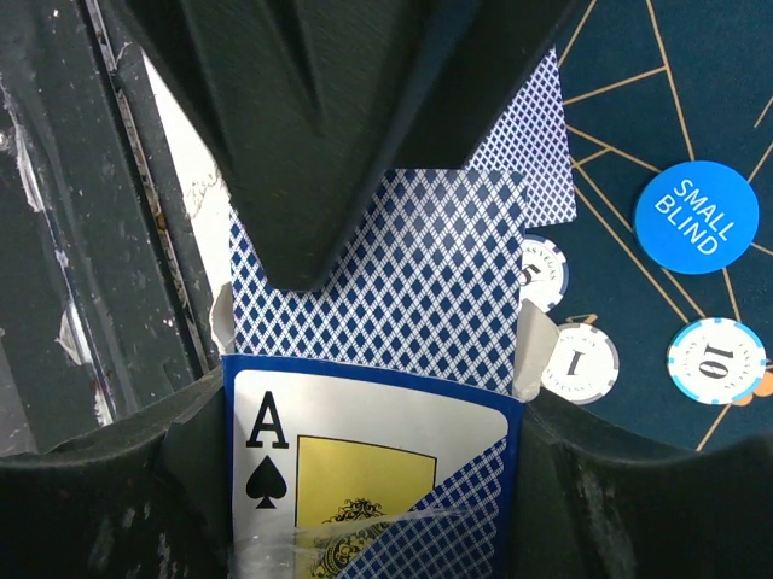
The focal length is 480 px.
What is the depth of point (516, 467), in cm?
9.2
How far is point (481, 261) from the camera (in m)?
0.091
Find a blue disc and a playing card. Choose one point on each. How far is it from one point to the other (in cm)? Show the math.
Blue disc: pixel (696, 220), depth ≈ 20.8 cm
Playing card: pixel (419, 294), depth ≈ 9.4 cm
Gap in the image plane ≈ 13.4 cm
Depth gap = 20.8 - 9.4 = 11.4 cm
Straight-line distance = √(gap in the image plane² + depth gap²) = √(13.4² + 11.4²) = 17.6 cm
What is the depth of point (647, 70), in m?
0.212
